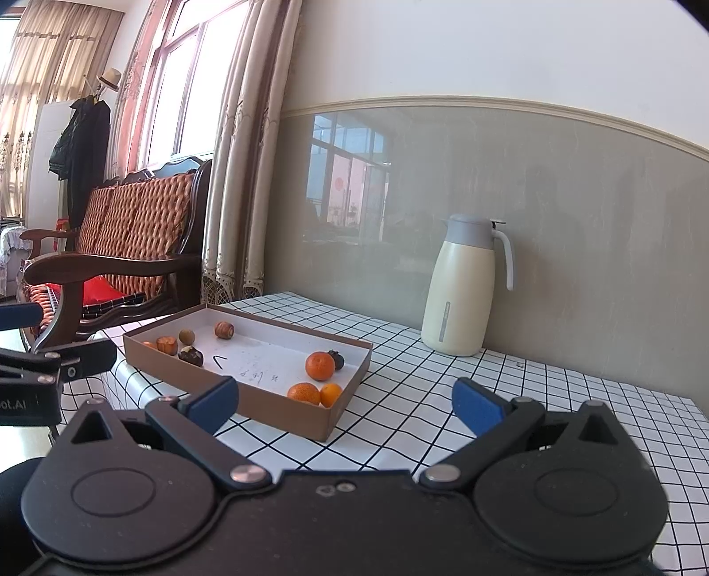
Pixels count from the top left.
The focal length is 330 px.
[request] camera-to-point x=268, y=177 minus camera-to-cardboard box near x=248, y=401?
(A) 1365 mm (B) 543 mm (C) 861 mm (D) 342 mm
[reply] (B) 543 mm
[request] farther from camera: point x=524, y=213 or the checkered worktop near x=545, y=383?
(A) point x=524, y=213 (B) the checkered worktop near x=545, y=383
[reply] (A) point x=524, y=213
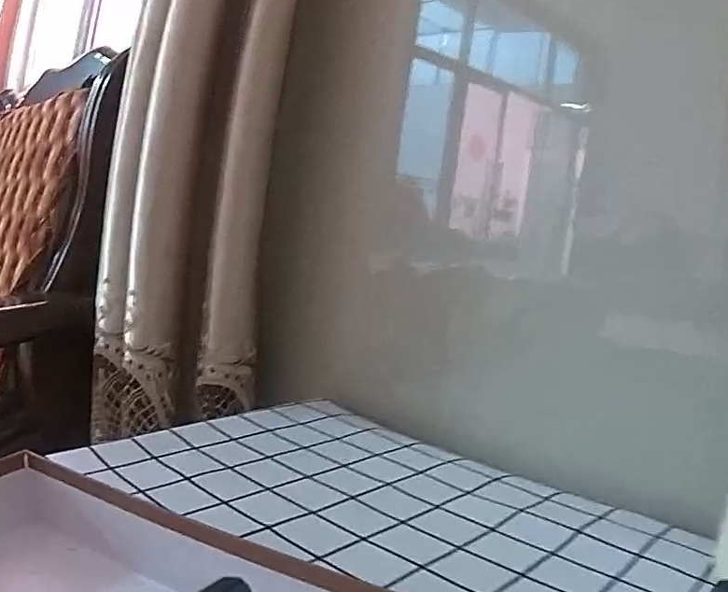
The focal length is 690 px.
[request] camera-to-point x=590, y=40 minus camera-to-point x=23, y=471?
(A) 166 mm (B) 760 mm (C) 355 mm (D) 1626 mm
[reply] (A) 166 mm
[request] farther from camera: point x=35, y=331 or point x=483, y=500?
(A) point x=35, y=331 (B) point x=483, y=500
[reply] (A) point x=35, y=331
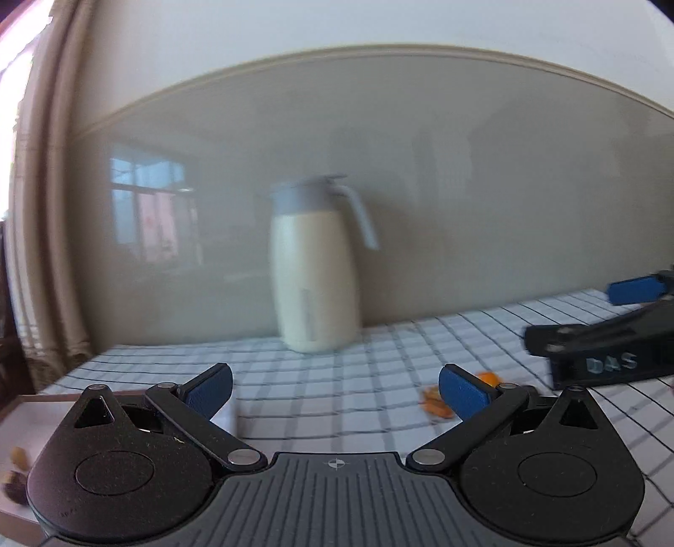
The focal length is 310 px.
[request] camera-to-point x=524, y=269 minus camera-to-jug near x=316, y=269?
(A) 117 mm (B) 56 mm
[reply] (A) 117 mm
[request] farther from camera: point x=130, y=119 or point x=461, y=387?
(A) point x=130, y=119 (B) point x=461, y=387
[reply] (A) point x=130, y=119
